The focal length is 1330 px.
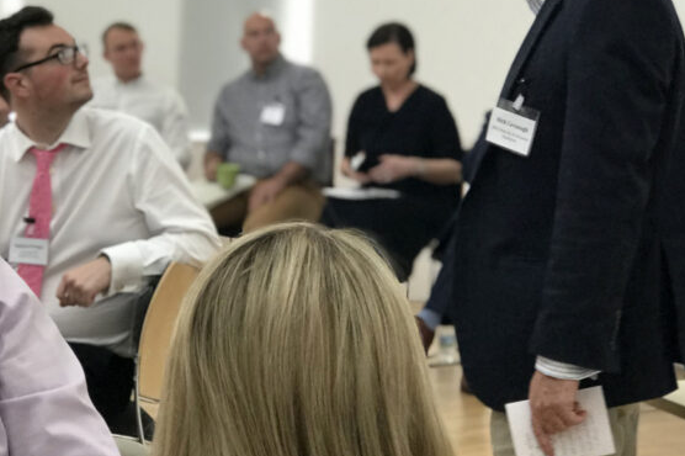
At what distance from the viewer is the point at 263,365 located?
45.8 inches

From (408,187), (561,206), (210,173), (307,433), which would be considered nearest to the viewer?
(307,433)

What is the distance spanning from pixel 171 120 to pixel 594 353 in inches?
234

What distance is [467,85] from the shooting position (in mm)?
7851

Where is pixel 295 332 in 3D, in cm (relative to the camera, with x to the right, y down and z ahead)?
(-4, 9, 116)

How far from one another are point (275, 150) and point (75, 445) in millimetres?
6135

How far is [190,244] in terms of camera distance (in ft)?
11.2

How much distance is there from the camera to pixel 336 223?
692 cm

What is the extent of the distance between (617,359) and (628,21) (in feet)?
1.87

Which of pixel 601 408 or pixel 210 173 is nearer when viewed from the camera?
pixel 601 408

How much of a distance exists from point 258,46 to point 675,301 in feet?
18.7

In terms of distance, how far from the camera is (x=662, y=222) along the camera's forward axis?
90.5 inches

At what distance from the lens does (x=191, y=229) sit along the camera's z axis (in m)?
3.45

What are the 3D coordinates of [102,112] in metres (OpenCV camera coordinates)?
(-0.65, -0.31, 3.62)

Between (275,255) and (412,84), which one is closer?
(275,255)

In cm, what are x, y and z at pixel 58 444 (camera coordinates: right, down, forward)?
(-37, 28, 171)

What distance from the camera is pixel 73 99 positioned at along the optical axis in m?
3.53

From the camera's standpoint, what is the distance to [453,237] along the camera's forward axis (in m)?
2.56

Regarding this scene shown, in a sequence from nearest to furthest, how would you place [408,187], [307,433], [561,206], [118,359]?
1. [307,433]
2. [561,206]
3. [118,359]
4. [408,187]

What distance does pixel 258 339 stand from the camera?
45.9 inches

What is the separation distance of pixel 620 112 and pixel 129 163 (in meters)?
1.69

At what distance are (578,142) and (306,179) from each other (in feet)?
18.2

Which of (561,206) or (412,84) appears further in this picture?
(412,84)
